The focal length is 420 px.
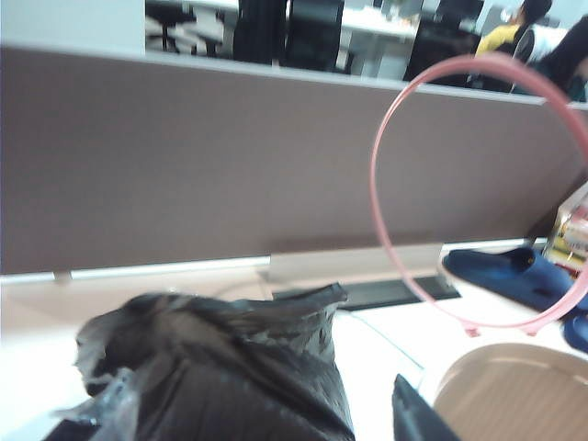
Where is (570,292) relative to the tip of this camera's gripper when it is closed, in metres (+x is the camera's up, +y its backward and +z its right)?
(-0.029, -0.302, 0.263)

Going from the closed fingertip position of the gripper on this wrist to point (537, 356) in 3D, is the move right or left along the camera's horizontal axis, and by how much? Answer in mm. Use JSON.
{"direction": "right", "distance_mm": 207}

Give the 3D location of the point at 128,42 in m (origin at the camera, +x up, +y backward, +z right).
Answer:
(0.867, -2.030, -0.841)

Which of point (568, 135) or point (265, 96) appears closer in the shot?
point (265, 96)

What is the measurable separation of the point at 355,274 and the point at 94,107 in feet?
1.695

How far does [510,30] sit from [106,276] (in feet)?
12.449

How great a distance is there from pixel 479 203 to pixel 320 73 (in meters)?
2.727

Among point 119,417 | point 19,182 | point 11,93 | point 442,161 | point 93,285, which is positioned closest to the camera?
point 119,417

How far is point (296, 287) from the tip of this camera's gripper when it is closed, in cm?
64.7

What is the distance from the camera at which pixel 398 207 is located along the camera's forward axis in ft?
2.576

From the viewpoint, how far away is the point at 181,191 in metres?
0.615

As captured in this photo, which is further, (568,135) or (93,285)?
(568,135)

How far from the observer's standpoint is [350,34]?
13.667 ft

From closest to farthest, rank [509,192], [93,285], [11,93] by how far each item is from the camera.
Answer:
[11,93] → [93,285] → [509,192]

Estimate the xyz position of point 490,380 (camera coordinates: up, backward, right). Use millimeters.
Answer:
(-136, -357, 160)

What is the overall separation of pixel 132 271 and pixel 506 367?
21.76 inches

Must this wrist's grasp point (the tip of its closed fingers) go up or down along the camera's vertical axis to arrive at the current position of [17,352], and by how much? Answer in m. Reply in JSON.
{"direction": "down", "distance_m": 0.128}

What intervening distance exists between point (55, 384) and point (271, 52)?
8.634 feet

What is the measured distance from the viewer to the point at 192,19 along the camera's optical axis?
11.871 feet

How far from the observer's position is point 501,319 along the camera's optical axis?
778 millimetres

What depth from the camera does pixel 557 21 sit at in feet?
13.168

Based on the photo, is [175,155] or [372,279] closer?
[175,155]

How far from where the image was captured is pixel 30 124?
496 mm

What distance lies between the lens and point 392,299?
762 millimetres

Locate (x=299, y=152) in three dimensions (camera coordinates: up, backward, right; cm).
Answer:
(10.6, -64.2, -0.3)

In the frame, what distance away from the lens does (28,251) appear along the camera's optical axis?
1.940ft

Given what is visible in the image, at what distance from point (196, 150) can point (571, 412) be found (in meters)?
0.515
